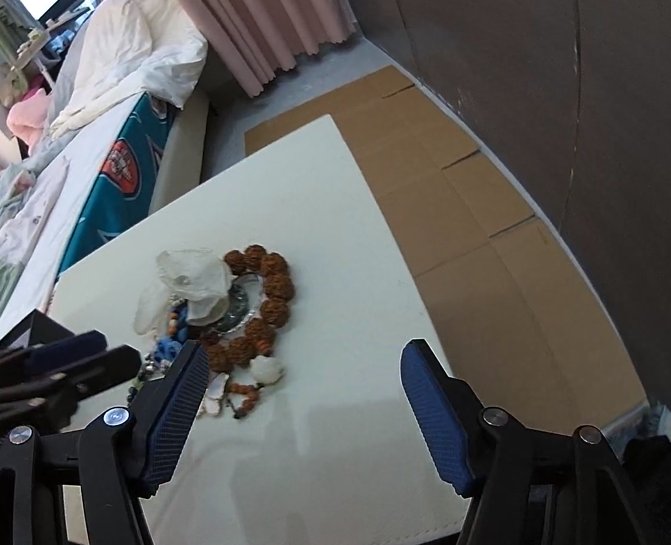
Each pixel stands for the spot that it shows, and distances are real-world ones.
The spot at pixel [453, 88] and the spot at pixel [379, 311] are 35.0 inches apart.
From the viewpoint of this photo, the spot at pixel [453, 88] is 33.5 inches away.
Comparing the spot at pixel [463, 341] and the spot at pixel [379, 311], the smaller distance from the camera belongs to the spot at pixel [379, 311].
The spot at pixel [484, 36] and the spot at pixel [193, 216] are 25.1 inches apart.
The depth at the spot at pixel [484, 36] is 21.3 inches.
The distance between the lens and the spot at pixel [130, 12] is 42.1 inches.
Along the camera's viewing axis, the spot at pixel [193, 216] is 13.3 inches out.
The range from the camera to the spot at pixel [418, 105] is 40.5 inches.
